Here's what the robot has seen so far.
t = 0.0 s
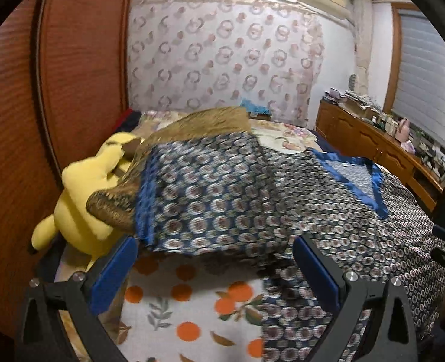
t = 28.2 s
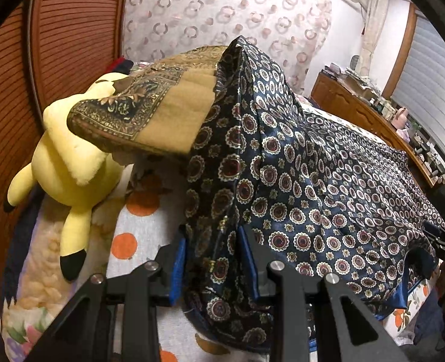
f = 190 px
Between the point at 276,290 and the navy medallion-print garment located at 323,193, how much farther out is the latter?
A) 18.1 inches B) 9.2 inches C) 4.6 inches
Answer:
C) 4.6 inches
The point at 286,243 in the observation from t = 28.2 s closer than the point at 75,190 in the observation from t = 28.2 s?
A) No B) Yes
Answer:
B) Yes
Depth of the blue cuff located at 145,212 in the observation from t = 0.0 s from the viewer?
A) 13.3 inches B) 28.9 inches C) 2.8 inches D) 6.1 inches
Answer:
D) 6.1 inches
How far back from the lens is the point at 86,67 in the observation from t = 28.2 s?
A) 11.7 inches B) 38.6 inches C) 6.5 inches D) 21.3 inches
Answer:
D) 21.3 inches
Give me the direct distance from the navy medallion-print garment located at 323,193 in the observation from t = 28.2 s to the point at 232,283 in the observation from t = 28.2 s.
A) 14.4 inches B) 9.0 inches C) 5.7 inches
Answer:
C) 5.7 inches
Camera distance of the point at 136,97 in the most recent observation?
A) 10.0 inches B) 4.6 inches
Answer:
B) 4.6 inches
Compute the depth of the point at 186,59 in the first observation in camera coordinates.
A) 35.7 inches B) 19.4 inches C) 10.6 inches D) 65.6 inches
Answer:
D) 65.6 inches
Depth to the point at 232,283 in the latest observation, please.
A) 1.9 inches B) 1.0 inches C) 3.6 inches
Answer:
C) 3.6 inches
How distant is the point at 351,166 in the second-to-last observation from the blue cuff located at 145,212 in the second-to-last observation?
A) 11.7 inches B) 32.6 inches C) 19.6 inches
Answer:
C) 19.6 inches
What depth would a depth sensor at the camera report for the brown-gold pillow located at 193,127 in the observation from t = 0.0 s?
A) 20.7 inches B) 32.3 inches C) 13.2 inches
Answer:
C) 13.2 inches
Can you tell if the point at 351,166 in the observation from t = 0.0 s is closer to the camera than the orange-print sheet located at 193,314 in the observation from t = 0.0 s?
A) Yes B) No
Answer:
B) No
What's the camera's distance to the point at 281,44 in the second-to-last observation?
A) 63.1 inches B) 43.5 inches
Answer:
A) 63.1 inches
